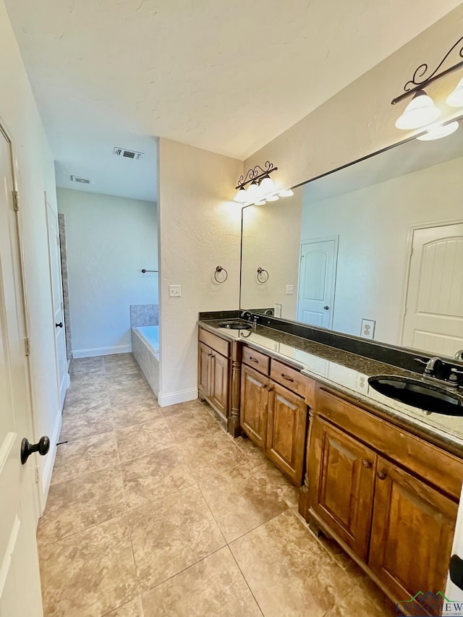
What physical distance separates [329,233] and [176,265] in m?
1.47

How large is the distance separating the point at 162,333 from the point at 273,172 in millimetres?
1915

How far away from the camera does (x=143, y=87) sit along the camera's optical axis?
1.79 metres

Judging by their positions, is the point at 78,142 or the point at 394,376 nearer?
the point at 394,376

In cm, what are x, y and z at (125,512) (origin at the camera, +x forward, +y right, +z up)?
(156, -63, -121)

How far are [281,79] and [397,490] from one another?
7.63ft

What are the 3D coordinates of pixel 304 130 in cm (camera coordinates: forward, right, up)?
(212, 59, 144)

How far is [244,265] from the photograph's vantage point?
118 inches

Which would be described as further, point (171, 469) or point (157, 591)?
point (171, 469)

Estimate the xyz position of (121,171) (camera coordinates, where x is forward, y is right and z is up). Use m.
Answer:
(3.27, -1.37, 1.70)

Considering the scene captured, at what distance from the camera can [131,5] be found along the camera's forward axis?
4.12ft

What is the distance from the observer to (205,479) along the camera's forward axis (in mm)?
1823

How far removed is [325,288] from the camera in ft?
7.03

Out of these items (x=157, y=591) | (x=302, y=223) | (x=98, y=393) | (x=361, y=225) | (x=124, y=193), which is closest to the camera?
(x=157, y=591)

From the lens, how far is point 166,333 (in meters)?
2.71

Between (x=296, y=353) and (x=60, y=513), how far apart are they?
1.73 metres

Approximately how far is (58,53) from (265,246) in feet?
6.78

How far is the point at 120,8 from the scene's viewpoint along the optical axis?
1.27 m

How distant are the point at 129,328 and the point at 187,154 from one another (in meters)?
3.05

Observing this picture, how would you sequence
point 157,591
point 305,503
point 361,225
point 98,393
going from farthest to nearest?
point 98,393 > point 361,225 > point 305,503 > point 157,591

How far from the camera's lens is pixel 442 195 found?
56.8 inches

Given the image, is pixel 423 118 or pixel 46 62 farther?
pixel 46 62

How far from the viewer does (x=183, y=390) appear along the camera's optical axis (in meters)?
2.90
